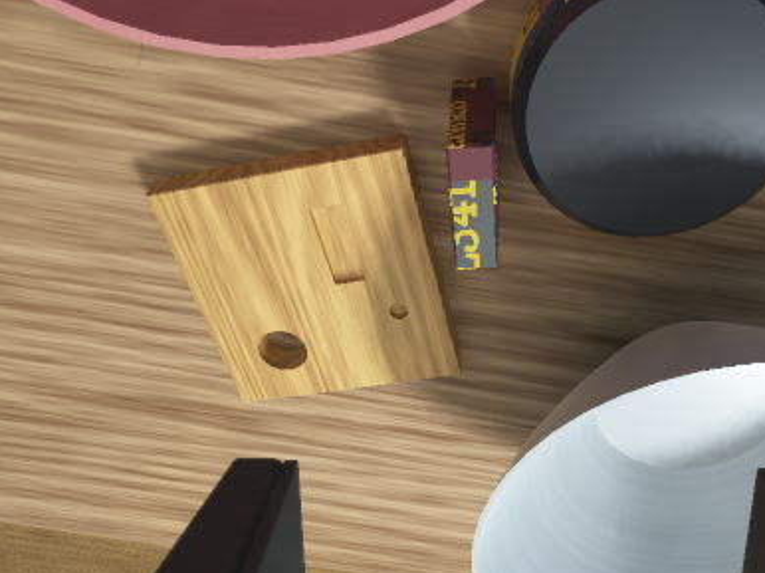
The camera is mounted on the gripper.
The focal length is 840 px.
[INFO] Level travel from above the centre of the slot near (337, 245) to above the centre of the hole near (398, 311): 1.4 inches
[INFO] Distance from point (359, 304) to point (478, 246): 3.1 inches
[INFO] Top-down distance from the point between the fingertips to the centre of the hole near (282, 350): 6.1 inches
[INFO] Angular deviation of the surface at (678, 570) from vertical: 32°
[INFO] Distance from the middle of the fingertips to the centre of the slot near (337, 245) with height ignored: 3.9 inches
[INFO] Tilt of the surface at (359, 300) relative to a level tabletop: 0°
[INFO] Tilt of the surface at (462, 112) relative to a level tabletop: 90°
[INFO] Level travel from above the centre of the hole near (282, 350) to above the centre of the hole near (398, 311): 2.0 inches
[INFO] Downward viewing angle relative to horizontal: 55°
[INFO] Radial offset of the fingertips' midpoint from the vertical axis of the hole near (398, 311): 4.5 inches
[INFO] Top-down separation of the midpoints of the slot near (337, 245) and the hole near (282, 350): 2.2 inches
